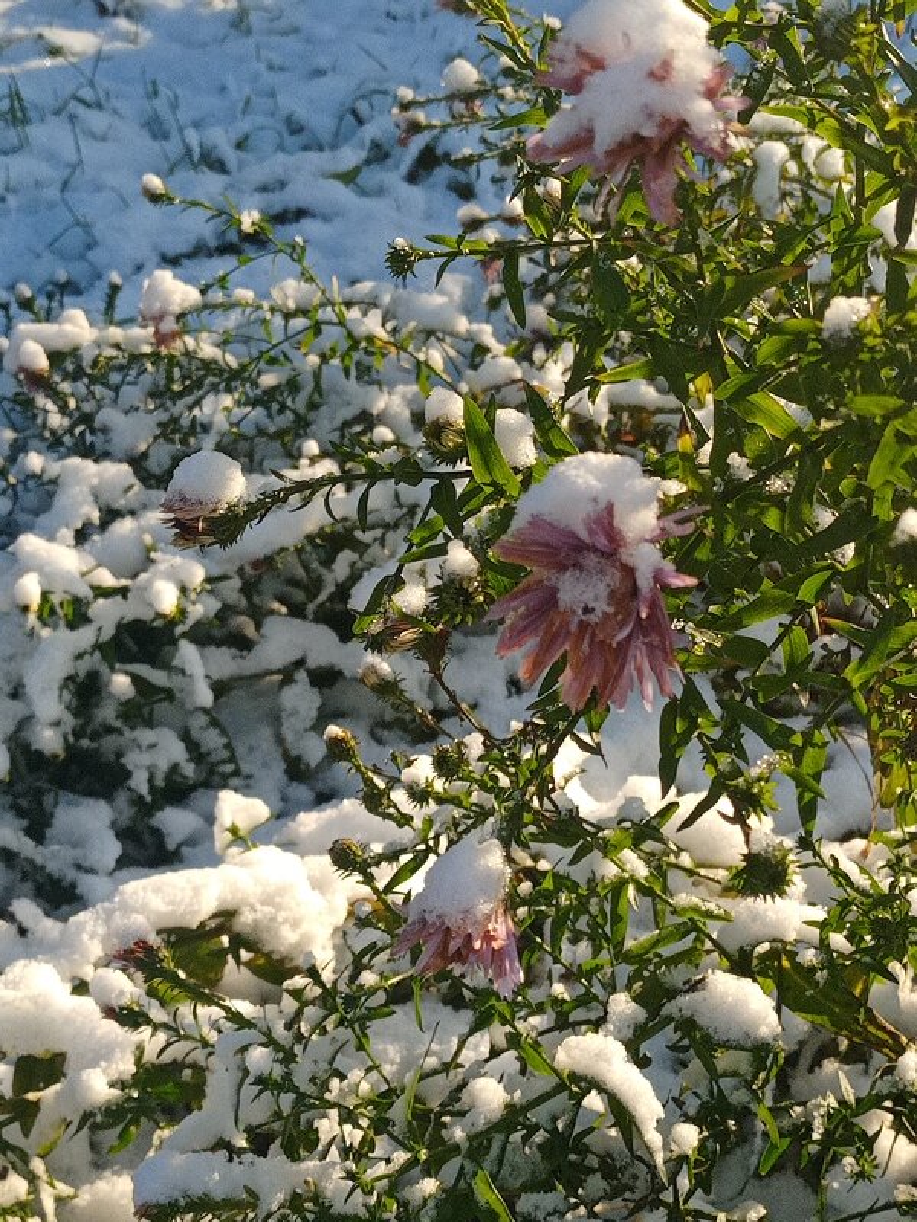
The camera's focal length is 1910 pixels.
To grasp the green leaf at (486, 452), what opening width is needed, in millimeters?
Close to 7 millimeters.
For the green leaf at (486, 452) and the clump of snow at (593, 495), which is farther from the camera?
The green leaf sits farther back.
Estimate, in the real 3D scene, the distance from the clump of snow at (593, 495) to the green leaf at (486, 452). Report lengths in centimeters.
Roughly 6.5 centimeters in a straight line.
